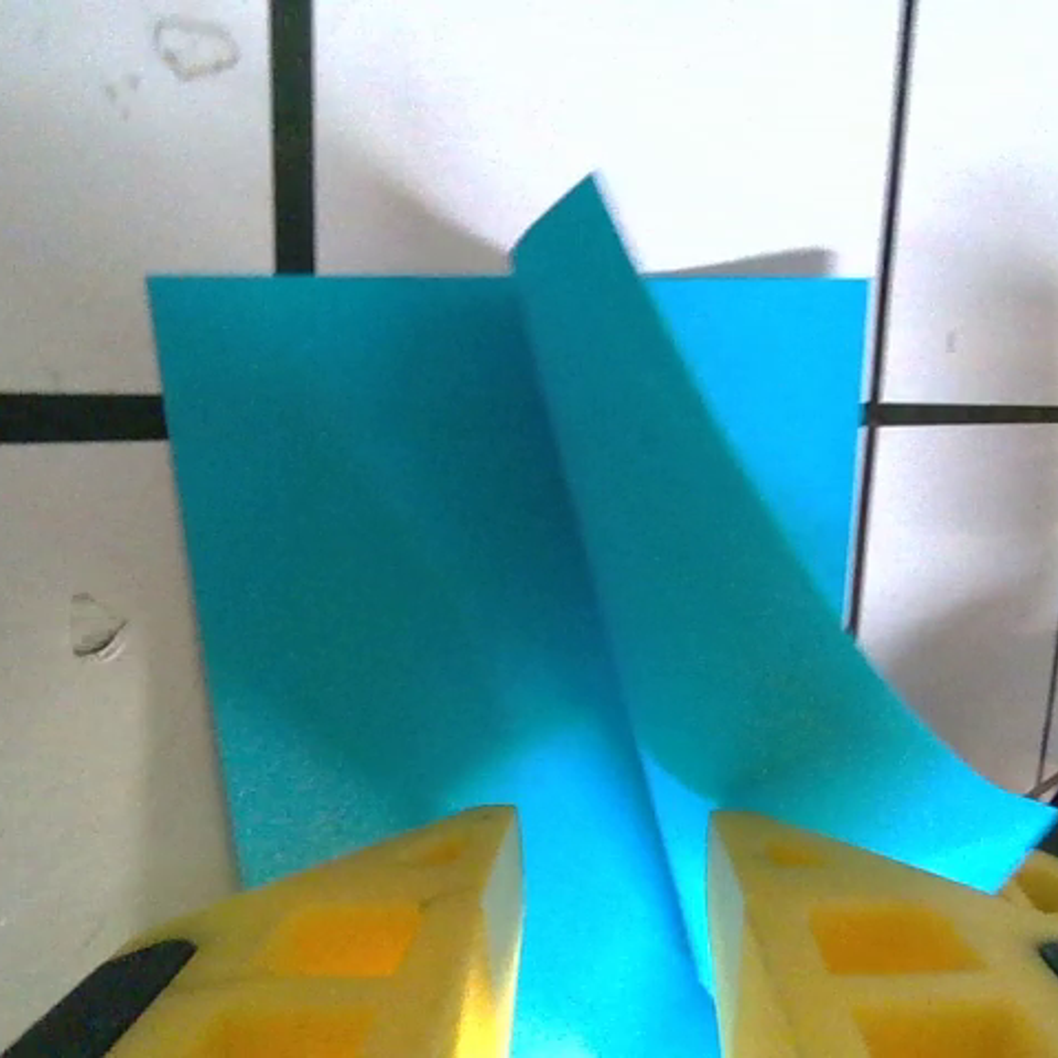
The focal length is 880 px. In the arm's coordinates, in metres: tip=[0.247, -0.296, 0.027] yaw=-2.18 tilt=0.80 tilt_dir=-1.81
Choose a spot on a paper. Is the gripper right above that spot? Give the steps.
Paper: at (413, 516)
Spot straight below the gripper: (520, 799)
Gap right in the picture ≈ -0.012 m
Gap up in the picture ≈ 0.037 m
Picture right, in the arm's axes = (cos(yaw), sin(yaw)) = (cos(-2.18), sin(-2.18)) = (-0.572, -0.820)
Picture up, in the arm's axes = (-sin(yaw), cos(yaw)) = (0.820, -0.572)
Move = gap right × picture right + gap up × picture up = -0.012 × (-0.572, -0.820) + 0.037 × (0.820, -0.572) = (0.037, -0.011) m
New position = tip + move = (0.247, -0.296) + (0.037, -0.011) = (0.284, -0.307) m
Distance to move = √(0.037² + (-0.011)²) = 0.039 m
Lined up (within 0.02 m)? 0.039 ≥ 0.02, so no
